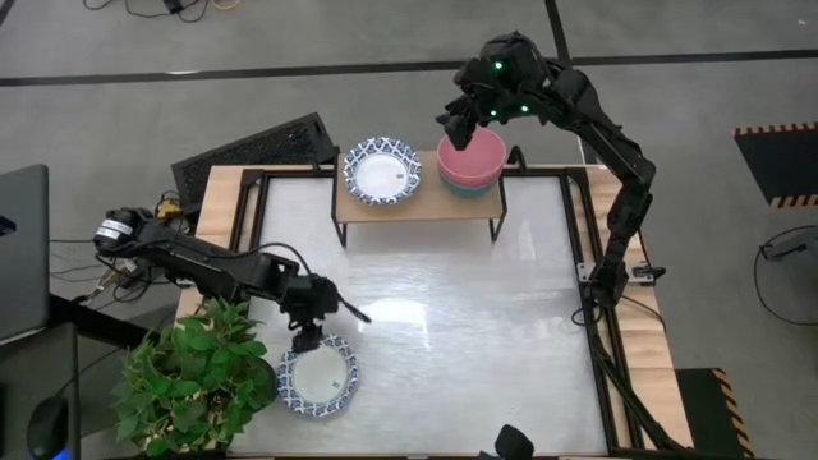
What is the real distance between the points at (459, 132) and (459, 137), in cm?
0.9
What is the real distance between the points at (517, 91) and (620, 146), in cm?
18.1
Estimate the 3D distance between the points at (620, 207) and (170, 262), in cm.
83.4
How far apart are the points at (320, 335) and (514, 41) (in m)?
0.65
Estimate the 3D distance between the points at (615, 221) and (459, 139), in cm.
30.9
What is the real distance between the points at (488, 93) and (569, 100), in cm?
14.4
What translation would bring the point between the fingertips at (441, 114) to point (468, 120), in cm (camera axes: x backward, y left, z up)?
8.9, -4.0, -3.6
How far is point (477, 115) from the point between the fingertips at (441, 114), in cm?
10.5
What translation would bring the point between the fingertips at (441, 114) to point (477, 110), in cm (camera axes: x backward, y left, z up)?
9.1, -5.5, -1.9
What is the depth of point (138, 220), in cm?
72.3
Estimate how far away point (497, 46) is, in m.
0.62
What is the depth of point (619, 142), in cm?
62.6
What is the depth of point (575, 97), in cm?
58.9
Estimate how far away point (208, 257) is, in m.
0.71
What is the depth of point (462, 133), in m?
0.69
